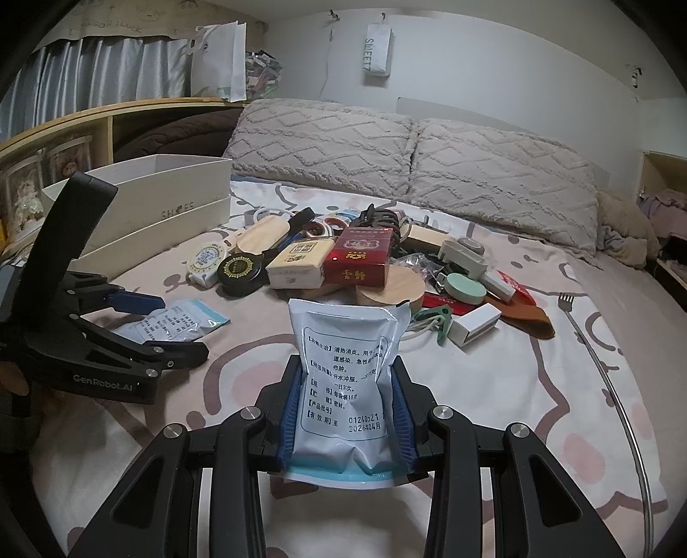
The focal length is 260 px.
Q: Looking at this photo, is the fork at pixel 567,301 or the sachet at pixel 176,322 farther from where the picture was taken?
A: The fork.
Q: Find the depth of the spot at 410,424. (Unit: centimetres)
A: Approximately 7.4 centimetres.
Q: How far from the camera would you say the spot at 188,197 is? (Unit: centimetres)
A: Approximately 33.4 centimetres.
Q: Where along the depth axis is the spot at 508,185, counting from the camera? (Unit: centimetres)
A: Approximately 62.1 centimetres.
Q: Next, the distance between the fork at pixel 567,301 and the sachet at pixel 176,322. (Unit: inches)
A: Approximately 18.1 inches.
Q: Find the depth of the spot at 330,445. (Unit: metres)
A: Approximately 0.086 metres.
